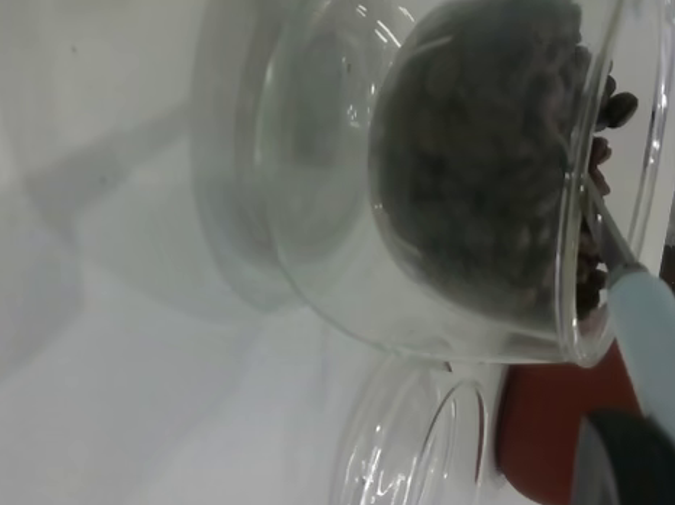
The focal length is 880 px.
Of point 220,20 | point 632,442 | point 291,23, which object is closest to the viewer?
point 632,442

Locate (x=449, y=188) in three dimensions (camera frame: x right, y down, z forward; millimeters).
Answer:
(23, -13, 183)

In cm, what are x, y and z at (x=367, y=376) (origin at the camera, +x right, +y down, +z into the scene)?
(1.0, 4.1, 28.9)

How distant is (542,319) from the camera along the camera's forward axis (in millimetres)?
180

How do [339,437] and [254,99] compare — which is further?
[339,437]

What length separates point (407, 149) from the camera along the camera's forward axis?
7.56 inches

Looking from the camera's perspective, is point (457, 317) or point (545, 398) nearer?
point (457, 317)

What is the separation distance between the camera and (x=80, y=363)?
0.552ft

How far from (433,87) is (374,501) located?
17.5 centimetres

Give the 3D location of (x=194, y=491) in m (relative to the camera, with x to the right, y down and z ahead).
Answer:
(-0.034, 0.057, 0.211)

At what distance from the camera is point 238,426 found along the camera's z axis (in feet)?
0.733

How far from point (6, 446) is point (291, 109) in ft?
0.340

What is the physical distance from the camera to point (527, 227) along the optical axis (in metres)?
0.173

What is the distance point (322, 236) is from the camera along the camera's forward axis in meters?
0.229

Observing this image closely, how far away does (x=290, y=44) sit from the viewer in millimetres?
213

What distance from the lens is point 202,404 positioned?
0.207 metres

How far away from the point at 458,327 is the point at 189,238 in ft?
0.215

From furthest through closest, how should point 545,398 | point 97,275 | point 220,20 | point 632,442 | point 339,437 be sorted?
point 545,398 → point 339,437 → point 220,20 → point 97,275 → point 632,442

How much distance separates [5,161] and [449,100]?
8.8 centimetres

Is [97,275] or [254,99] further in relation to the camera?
[254,99]

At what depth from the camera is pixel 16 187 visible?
0.485 feet

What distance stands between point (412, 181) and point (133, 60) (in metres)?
0.062

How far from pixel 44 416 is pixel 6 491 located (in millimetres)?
14
